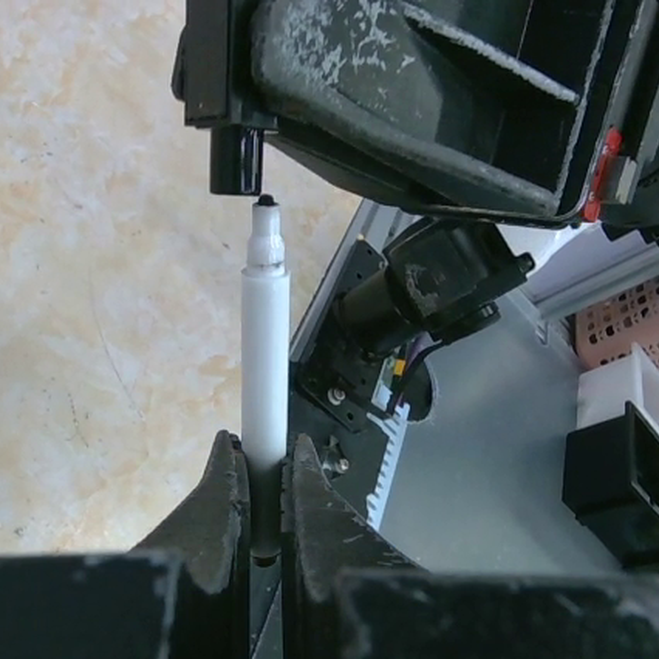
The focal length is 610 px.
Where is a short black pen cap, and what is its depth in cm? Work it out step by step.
Pixel: (237, 160)
Opposite edges: (236, 126), (236, 195)
Apparent span = 195 − 126 = 69 px
Physical span ≈ 1.1 cm
Distance = focal length × physical span / apparent span = 610 × 1.1 / 69 = 9.7 cm
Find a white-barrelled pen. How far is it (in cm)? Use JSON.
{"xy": [263, 348], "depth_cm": 11.1}
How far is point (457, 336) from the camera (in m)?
0.441
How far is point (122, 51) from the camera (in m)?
0.477
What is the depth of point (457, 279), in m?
0.404
